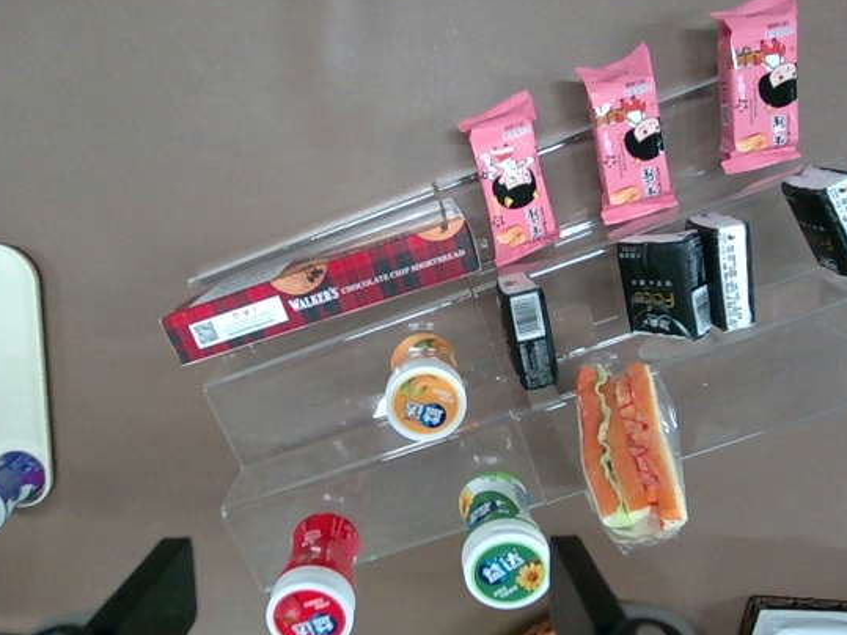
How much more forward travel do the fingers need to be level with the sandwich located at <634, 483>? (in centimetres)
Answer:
About 17.7 centimetres
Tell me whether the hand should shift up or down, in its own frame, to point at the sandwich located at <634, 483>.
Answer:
Down
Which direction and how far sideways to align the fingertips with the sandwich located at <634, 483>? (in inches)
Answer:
Right 5.1 inches
